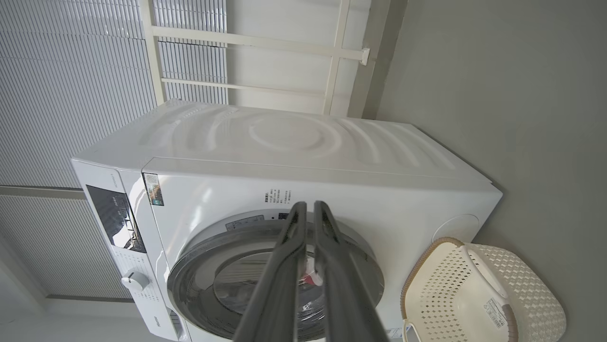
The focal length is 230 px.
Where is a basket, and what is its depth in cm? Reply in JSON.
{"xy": [521, 285], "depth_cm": 37.6}
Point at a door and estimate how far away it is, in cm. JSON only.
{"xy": [190, 270], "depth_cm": 46.2}
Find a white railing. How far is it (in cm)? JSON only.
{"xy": [266, 42], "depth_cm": 110.6}
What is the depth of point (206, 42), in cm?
114.9
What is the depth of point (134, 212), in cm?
42.7
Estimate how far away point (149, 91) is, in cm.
125.2
